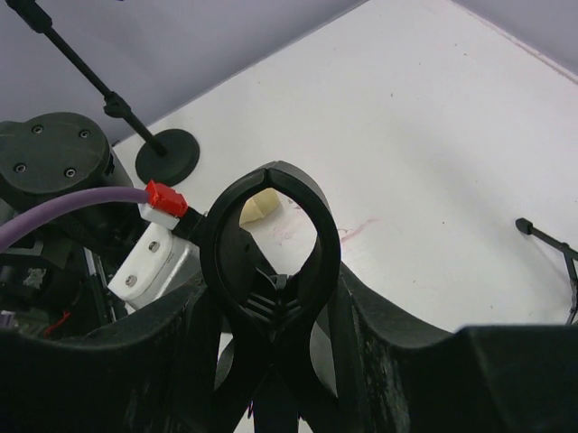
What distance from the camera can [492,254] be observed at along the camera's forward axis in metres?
0.418

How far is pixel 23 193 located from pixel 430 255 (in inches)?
15.89

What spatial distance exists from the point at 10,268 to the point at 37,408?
0.476m

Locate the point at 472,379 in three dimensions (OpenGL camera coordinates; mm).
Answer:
(20, -18, -38)

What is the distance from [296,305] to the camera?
11.9 cm

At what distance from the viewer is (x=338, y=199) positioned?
19.61 inches

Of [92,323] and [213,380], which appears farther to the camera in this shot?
[92,323]

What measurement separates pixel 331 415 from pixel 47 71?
0.669 m

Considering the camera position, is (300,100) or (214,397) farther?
(300,100)

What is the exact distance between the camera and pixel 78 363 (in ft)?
0.147

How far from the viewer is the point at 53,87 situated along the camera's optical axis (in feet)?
1.898

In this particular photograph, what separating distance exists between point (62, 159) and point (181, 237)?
8.5 centimetres

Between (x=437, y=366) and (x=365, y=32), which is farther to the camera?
(x=365, y=32)

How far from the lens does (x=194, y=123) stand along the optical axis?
634 mm

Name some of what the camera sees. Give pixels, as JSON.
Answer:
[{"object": "black ring clip", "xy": [272, 237]}]

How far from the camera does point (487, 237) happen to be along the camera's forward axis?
42.7 centimetres

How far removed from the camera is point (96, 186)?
20.1 centimetres

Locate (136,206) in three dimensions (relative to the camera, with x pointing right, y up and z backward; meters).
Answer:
(-0.108, 0.009, -0.247)
